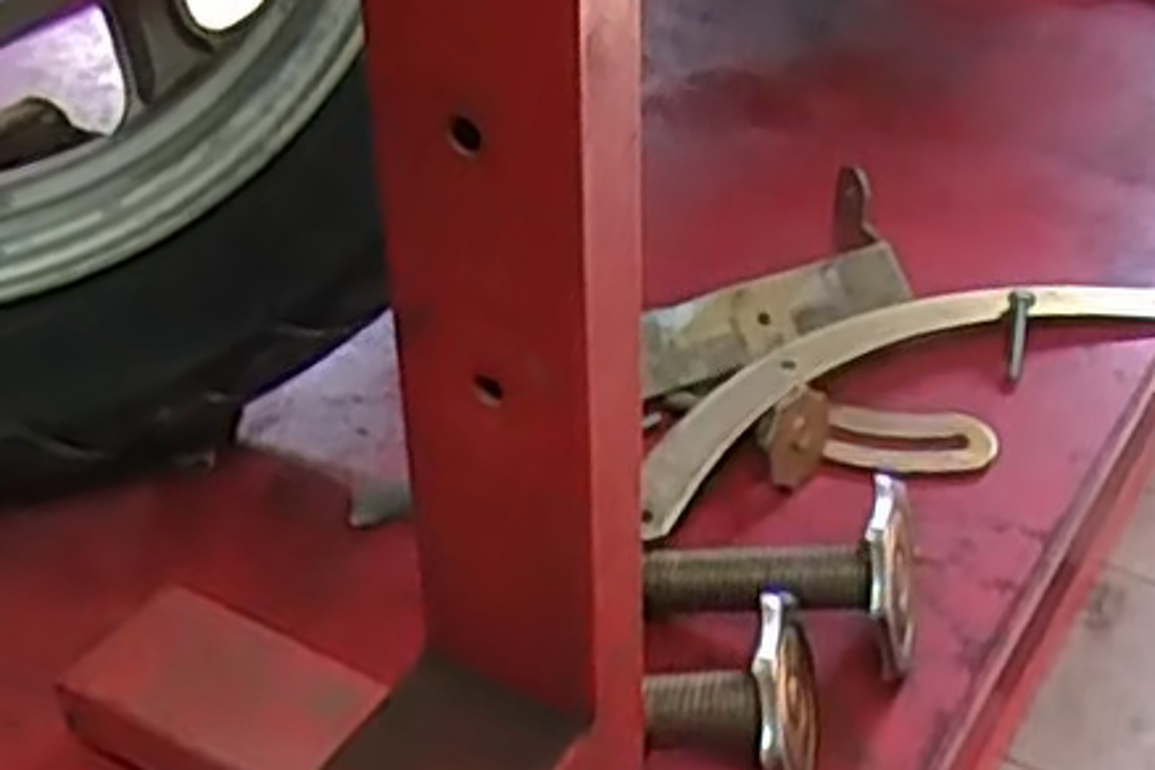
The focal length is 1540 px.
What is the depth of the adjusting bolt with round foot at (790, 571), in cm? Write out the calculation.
Endpoints: (642, 578), (913, 578)
True span ~ 7.8 cm
Apparent span = 913 - 642 = 271 px
Depth = focal length * true span / apparent span = 1540 * 7.8 / 271 = 44.3 cm
